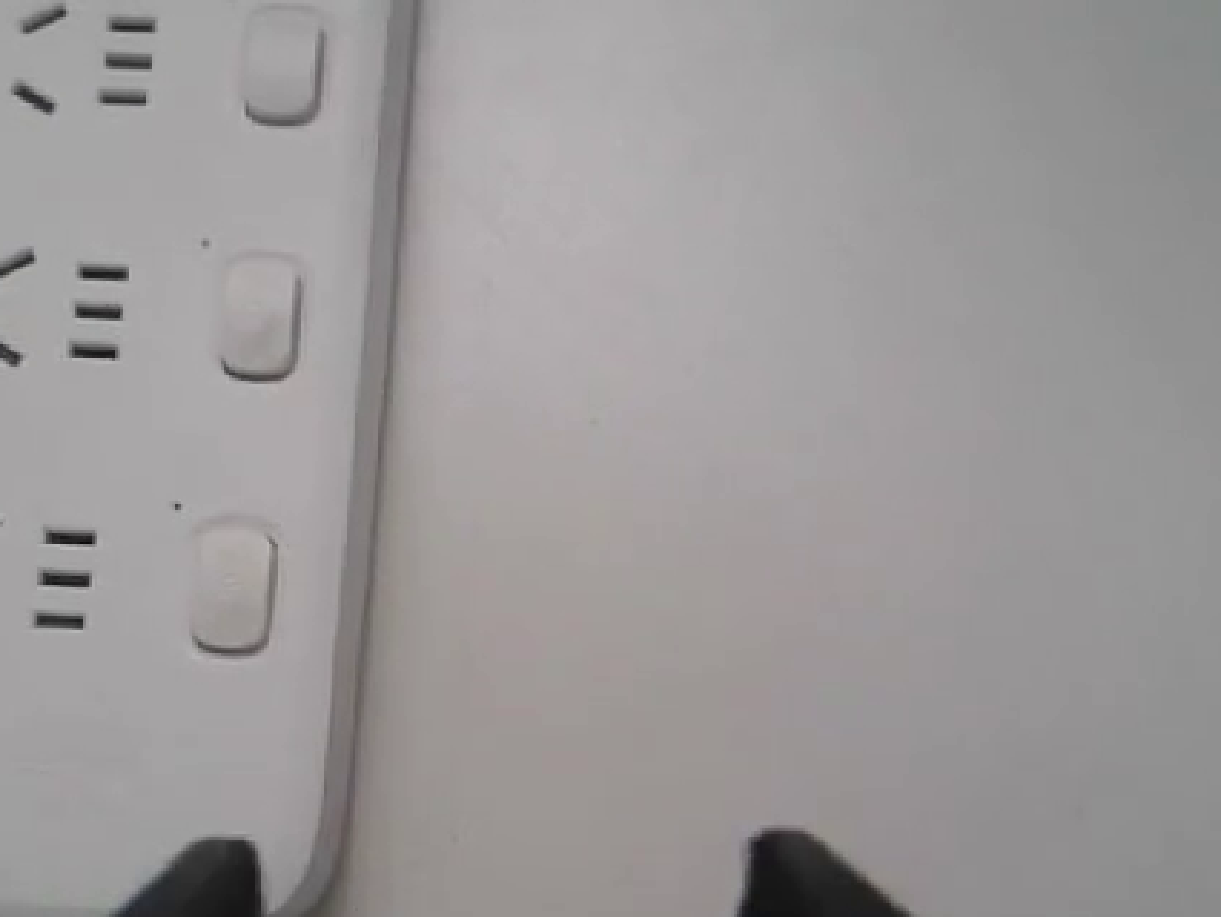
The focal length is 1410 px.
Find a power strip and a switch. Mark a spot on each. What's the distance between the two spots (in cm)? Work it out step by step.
Power strip: pixel (110, 680), depth ≈ 20.5 cm
Switch: pixel (282, 50), depth ≈ 22.4 cm
Gap across the image ≈ 10.1 cm
Depth gap = 22.4 − 20.5 = 1.9 cm
Distance = √(gap across the image² + depth gap²) = √(10.1² + 1.9²) = 10.3 cm
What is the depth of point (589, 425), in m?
0.241
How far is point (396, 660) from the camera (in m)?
0.234
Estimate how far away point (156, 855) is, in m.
0.200
